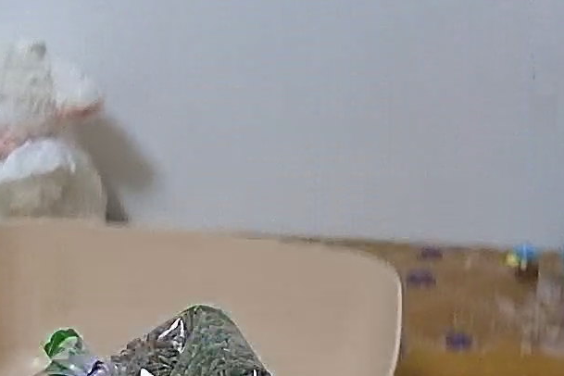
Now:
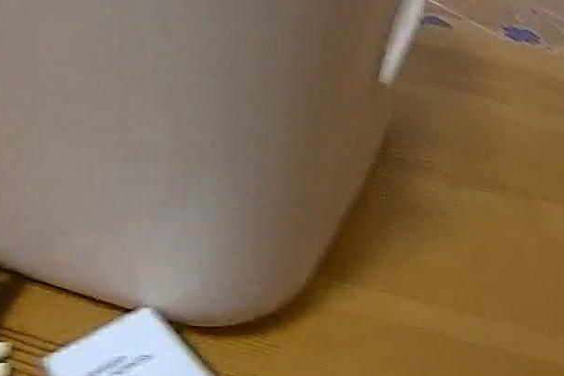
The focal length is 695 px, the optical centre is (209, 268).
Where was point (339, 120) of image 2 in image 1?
out of view
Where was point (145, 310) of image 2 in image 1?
out of view
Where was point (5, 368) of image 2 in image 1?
out of view
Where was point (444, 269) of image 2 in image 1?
out of view
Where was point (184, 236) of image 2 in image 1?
out of view
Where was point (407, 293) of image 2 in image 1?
out of view
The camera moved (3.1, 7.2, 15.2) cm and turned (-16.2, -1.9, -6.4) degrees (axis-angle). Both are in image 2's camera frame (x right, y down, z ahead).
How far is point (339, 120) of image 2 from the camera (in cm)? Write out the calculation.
Match in image 1: out of view, so can't triangulate
Depth ≈ 15.4 cm
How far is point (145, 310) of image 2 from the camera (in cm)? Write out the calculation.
Match in image 1: out of view, so can't triangulate
Depth ≈ 18.1 cm
